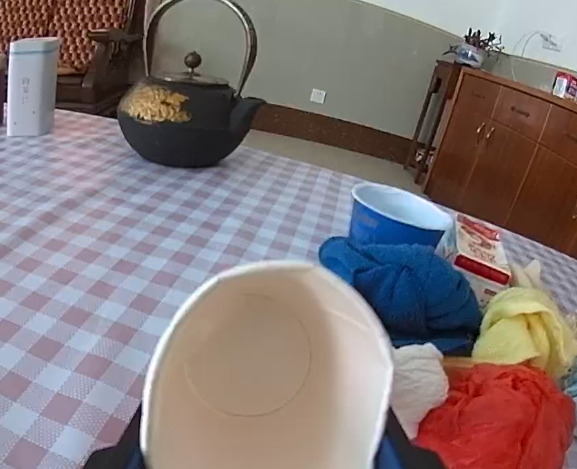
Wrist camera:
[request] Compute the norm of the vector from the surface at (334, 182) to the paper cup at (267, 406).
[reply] 416mm
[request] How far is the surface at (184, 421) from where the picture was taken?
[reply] 101mm
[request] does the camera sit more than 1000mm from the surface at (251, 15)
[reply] yep
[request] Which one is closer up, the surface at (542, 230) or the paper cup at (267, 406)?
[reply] the paper cup at (267, 406)
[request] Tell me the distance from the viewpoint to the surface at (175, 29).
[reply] 2320mm
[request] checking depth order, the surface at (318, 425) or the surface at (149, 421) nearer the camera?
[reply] the surface at (149, 421)
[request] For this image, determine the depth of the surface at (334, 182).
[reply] 513mm
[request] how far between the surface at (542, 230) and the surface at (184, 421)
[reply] 1555mm
